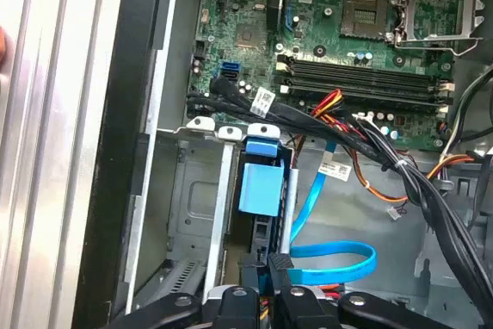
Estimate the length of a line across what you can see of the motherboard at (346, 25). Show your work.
True size ≈ 24.8 cm
Edge pixels: (201, 4), (469, 43)
Apparent size = sqrt((469 - 201)^2 + (43 - 4)^2) = 271 px
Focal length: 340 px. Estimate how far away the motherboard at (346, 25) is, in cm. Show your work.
Distance = focal length * true size / apparent size = 340 * 24.8 / 271 = 31.1 cm
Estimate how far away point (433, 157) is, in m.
0.321
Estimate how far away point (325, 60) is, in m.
0.326
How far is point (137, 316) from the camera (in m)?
0.096
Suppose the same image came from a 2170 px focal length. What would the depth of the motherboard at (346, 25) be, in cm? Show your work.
Distance = focal length * true size / apparent size = 2170 * 24.8 / 271 = 198.6 cm
